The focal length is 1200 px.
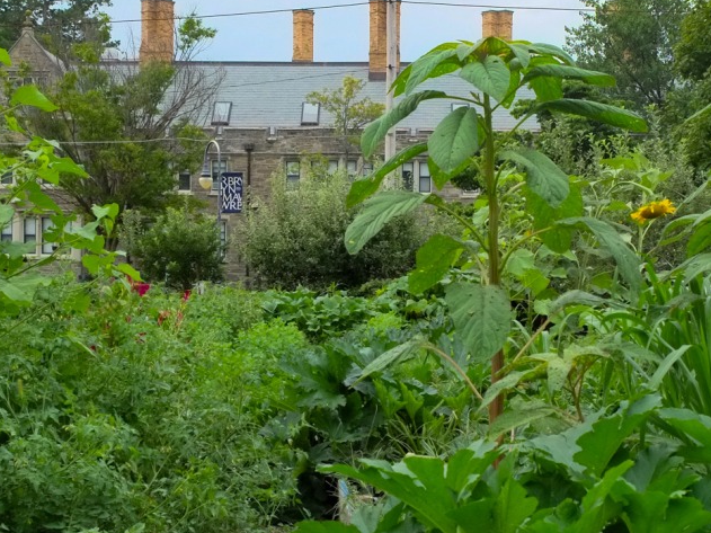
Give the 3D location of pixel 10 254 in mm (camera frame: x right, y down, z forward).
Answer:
(-1053, -38, 3665)

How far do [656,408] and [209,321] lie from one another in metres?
5.80

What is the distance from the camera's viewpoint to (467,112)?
253 centimetres

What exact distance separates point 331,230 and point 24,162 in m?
15.8

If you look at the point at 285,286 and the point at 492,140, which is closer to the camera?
the point at 492,140

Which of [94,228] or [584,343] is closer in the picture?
[584,343]

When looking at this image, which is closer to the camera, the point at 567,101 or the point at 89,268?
the point at 567,101

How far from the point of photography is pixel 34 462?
2.94 metres

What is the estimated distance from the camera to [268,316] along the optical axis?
9421 mm

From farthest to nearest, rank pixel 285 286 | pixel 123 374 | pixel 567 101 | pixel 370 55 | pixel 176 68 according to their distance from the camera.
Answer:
pixel 370 55, pixel 176 68, pixel 285 286, pixel 123 374, pixel 567 101

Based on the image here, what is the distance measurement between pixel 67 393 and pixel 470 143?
1608mm

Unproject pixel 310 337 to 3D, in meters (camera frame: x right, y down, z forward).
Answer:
(-0.31, 0.49, 8.22)

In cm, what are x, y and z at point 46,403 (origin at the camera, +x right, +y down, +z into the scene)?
(-94, 42, 364)

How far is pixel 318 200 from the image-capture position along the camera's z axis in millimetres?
20819

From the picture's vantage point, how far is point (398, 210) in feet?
8.44

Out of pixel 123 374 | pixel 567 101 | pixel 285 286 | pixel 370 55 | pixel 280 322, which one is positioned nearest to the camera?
pixel 567 101

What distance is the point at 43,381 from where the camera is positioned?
373 cm

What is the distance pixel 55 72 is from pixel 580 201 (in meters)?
47.6

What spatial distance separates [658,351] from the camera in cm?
293

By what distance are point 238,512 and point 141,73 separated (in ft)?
116

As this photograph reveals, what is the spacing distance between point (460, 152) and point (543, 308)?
0.70 m

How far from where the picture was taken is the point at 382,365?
8.20ft

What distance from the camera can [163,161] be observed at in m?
37.1
